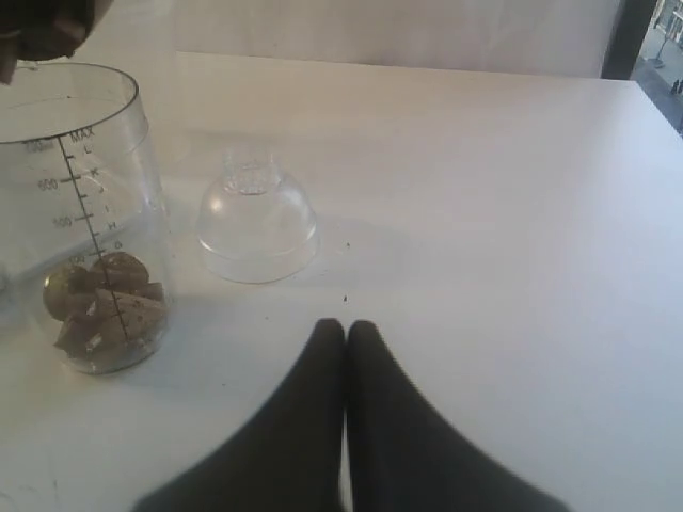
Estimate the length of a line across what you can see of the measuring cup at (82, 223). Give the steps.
Actual size ~ 16.3 cm
Edge pixels: (75, 64), (89, 372)
Size in pixels = sqrt((89 - 75)**2 + (372 - 64)**2) = 308 px
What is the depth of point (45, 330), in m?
0.268
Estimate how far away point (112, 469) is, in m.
0.256
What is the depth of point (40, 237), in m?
0.226
